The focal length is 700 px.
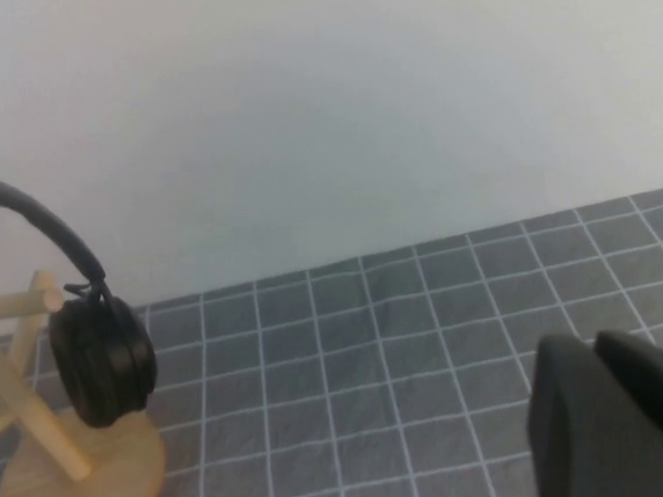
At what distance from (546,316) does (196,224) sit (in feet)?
0.974

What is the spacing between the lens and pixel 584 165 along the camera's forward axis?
62.0 centimetres

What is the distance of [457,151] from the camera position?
1.922 feet

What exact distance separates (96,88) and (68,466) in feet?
0.871

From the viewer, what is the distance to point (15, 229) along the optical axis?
0.575 m

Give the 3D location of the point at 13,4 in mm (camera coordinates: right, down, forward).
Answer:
(-205, -158, 452)

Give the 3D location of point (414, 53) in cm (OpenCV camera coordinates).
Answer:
(6.1, -14.4, 51.9)

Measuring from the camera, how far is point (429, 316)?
58.4cm

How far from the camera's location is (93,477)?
0.488m

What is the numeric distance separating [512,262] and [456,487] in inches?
8.83

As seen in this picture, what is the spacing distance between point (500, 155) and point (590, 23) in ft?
0.401

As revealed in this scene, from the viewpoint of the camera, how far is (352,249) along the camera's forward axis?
0.641 m

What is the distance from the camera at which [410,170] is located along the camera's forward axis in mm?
592

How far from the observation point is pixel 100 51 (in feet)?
1.577

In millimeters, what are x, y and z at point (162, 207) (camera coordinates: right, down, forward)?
(-139, -33, 574)

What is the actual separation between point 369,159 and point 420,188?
58 millimetres

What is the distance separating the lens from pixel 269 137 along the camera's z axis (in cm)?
54.6

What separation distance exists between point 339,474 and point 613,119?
0.366m
